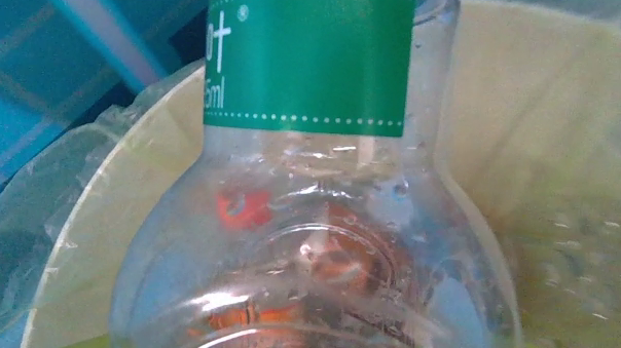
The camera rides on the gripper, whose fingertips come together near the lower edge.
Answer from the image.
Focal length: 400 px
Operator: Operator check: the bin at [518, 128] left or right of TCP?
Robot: right
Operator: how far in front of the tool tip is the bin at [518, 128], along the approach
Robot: around 13 cm
